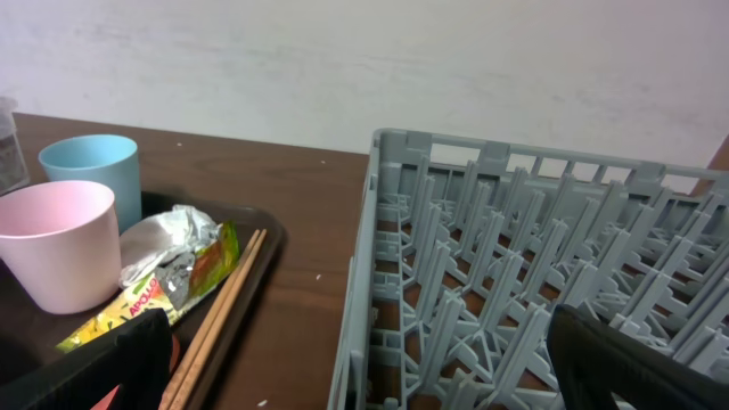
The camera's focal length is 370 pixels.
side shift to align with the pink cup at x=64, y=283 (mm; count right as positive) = -208
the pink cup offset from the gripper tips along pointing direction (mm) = 136
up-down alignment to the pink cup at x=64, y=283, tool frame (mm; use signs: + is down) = 86
